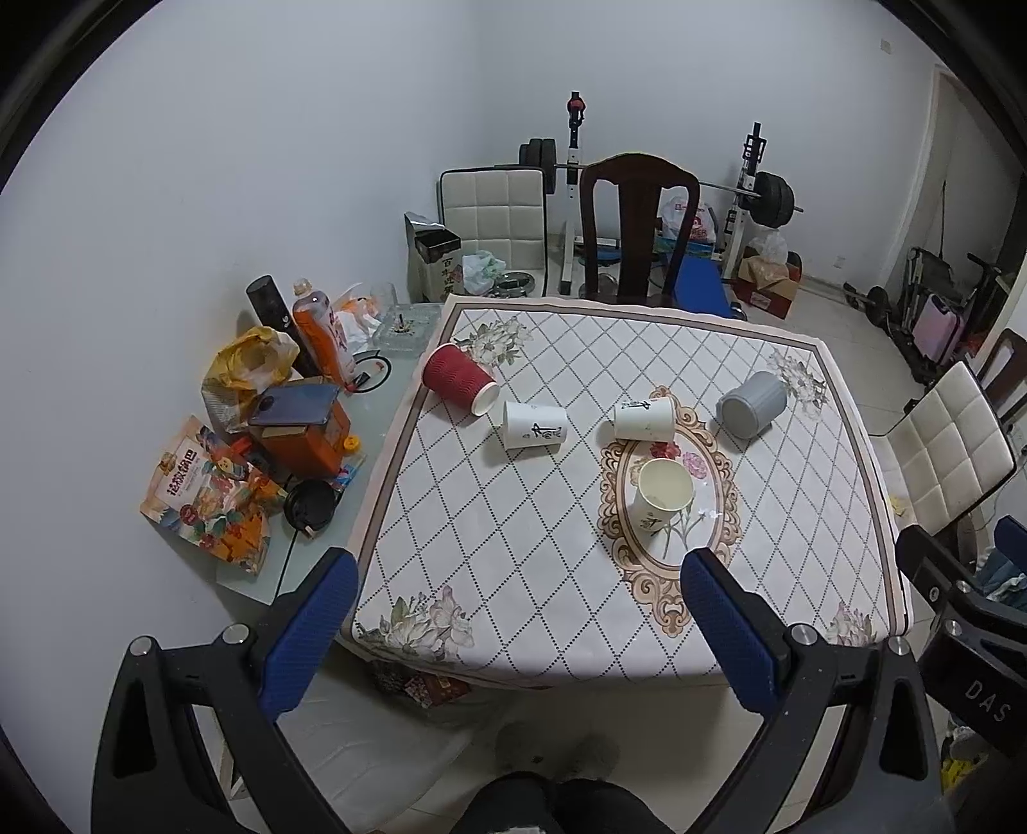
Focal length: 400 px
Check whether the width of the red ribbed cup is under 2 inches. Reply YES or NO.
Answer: NO
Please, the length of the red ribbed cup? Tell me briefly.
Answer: It's about 5.0 inches long.
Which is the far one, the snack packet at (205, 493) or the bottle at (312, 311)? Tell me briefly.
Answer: The bottle is the more distant one.
